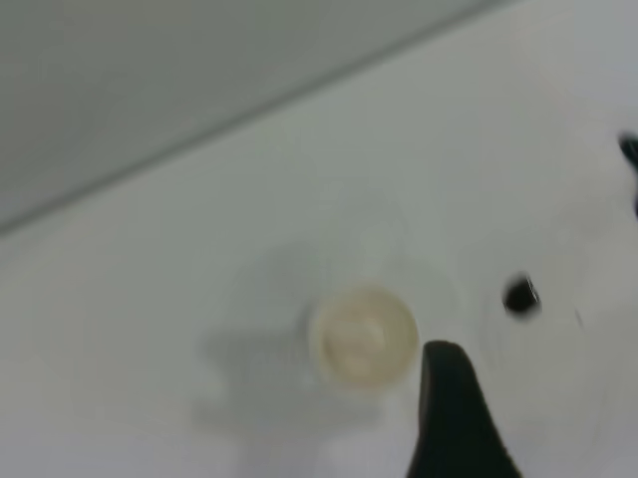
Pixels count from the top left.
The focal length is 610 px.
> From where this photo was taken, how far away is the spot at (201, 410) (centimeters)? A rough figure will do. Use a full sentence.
In camera coordinates, the spot at (201, 410) has a depth of 58 centimeters.
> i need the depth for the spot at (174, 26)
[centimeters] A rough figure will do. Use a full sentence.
The depth of the spot at (174, 26) is 52 centimeters.
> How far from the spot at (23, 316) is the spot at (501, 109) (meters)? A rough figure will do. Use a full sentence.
The distance separating the spot at (501, 109) and the spot at (23, 316) is roughly 0.52 meters.
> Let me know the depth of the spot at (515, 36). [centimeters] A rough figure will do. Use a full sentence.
From the viewpoint of this photo, the spot at (515, 36) is 66 centimeters away.
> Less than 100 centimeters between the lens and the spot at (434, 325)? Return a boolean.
true
